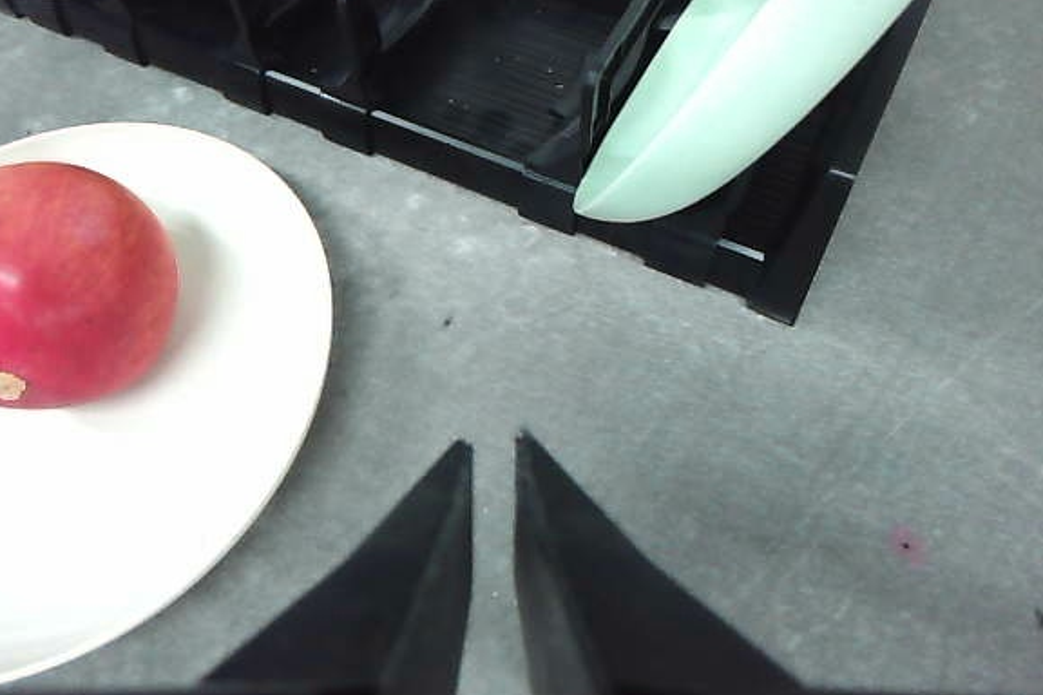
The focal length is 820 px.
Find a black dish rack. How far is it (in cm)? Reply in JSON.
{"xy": [446, 55], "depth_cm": 35.8}
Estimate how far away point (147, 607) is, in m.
0.23
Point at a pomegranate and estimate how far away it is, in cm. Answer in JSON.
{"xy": [38, 272], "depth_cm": 22.6}
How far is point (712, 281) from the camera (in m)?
0.29
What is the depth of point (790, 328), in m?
0.28
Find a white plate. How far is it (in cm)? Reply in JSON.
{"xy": [55, 525], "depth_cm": 26.4}
